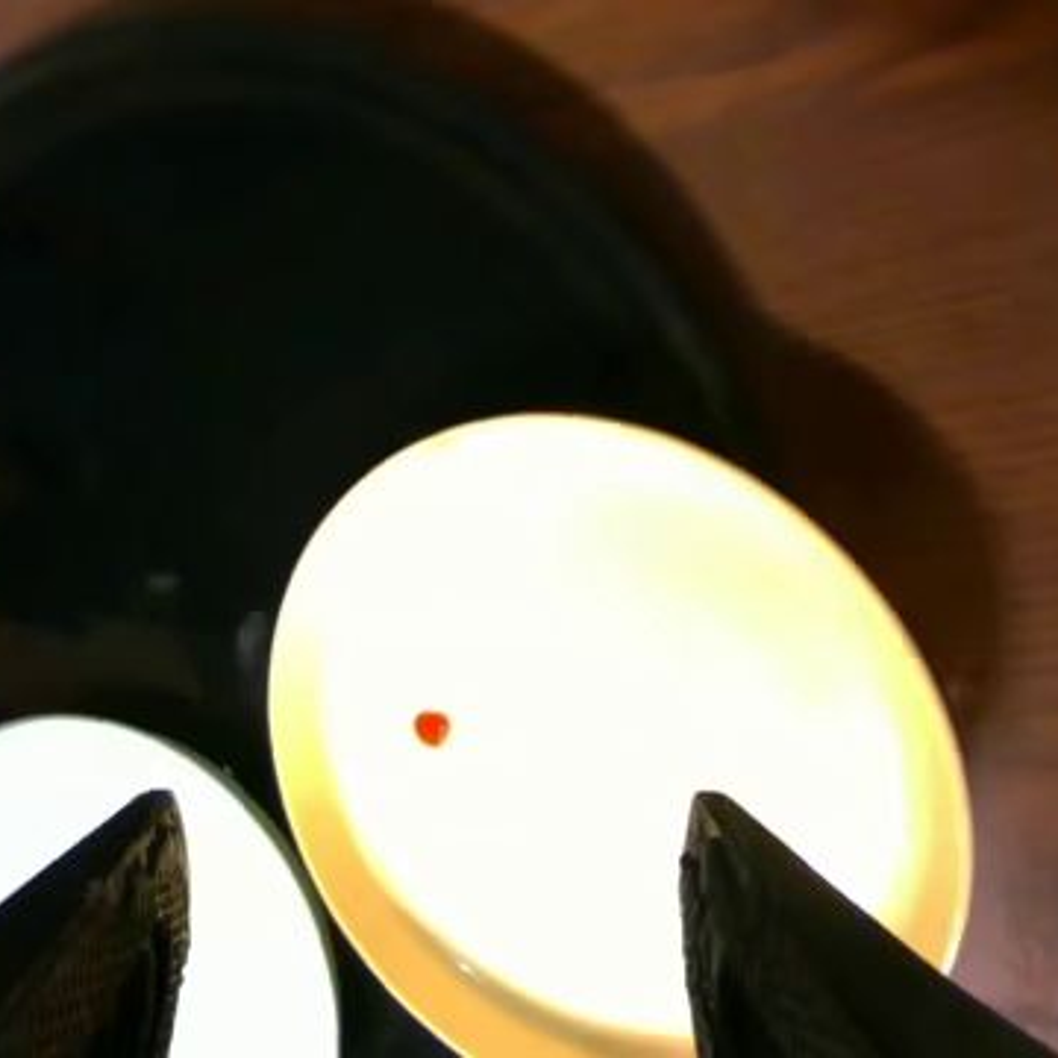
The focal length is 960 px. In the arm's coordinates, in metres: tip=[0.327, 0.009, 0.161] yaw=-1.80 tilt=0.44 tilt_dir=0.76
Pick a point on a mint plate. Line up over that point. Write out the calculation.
Mint plate: pixel (22, 830)
Spot straight below the gripper: (658, 550)
Gap right in the picture ≈ -0.224 m
Gap up in the picture ≈ -0.125 m
Picture right, in the arm's axes = (cos(yaw), sin(yaw)) = (cos(-1.80), sin(-1.80)) = (-0.227, -0.974)
Picture up, in the arm's axes = (-sin(yaw), cos(yaw)) = (0.974, -0.227)
Move = gap right × picture right + gap up × picture up = -0.224 × (-0.227, -0.974) + (-0.125) × (0.974, -0.227) = (-0.071, 0.247) m
New position = tip + move = (0.327, 0.009) + (-0.071, 0.247) = (0.256, 0.256) m
Length of the move = √((-0.071)² + 0.247²) = 0.257 m
Lined up to begin with (within 0.02 m)? 0.257 ≥ 0.02, so no
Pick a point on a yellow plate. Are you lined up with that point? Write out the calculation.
Yellow plate: pixel (624, 718)
Spot straight below the gripper: (658, 550)
Gap right in the picture ≈ -0.007 m
Gap up in the picture ≈ -0.049 m
Picture right, in the arm's axes = (cos(yaw), sin(yaw)) = (cos(-1.80), sin(-1.80)) = (-0.227, -0.974)
Picture up, in the arm's axes = (-sin(yaw), cos(yaw)) = (0.974, -0.227)
Move = gap right × picture right + gap up × picture up = -0.007 × (-0.227, -0.974) + (-0.049) × (0.974, -0.227) = (-0.046, 0.018) m
New position = tip + move = (0.327, 0.009) + (-0.046, 0.018) = (0.281, 0.027) m
Length of the move = √((-0.046)² + 0.018²) = 0.049 m
Lined up (within 0.02 m)? 0.049 ≥ 0.02, so no
